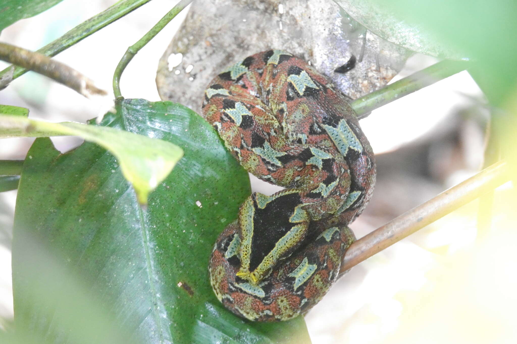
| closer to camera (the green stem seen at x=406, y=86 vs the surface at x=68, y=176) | the surface at x=68, y=176 |
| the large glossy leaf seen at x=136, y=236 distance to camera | 35 cm |
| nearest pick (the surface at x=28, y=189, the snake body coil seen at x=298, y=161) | the surface at x=28, y=189 |
